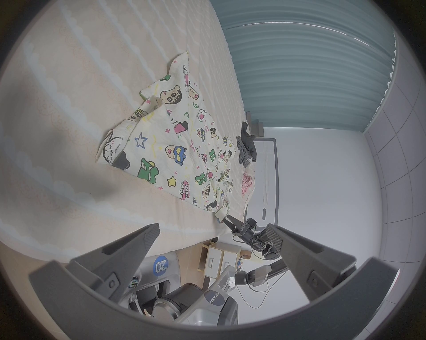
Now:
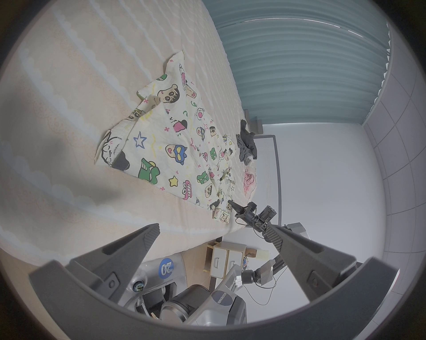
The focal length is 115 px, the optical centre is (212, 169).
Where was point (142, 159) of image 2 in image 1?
[142, 158]
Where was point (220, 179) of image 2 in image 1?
[218, 180]
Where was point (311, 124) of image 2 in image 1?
[312, 129]
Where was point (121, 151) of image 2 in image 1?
[122, 151]
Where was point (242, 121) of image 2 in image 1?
[243, 123]
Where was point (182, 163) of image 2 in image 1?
[181, 164]
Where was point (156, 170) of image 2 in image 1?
[156, 170]
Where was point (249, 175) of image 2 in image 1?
[247, 177]
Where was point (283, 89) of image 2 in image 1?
[286, 93]
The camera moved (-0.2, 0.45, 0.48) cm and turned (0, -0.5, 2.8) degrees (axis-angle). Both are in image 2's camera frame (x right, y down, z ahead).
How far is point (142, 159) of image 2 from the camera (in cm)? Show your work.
Same point in image 1: (142, 158)
Lens distortion: too large to triangulate
Depth by eye ≈ 15.1 cm
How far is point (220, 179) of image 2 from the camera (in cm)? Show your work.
Same point in image 1: (218, 180)
Lens distortion: small
Corrected for the turn = (218, 180) rotated by (0, 0.5, -2.8) degrees = (220, 180)
Parallax in y = 180 - 179 = 1 px, too small to triangulate
Depth by eye ≈ 48.9 cm
